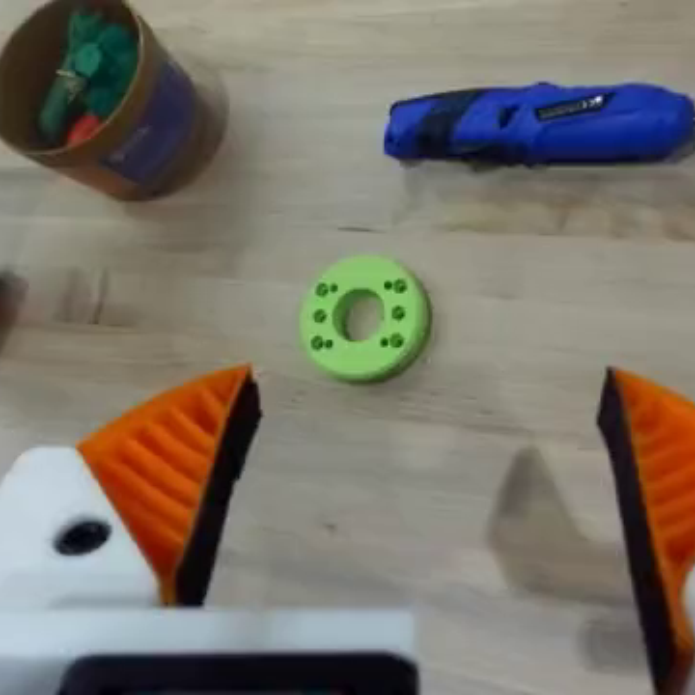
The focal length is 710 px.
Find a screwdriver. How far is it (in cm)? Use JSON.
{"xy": [543, 126], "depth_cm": 45.7}
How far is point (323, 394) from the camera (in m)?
0.50
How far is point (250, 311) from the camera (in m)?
0.53
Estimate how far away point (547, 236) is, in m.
0.48
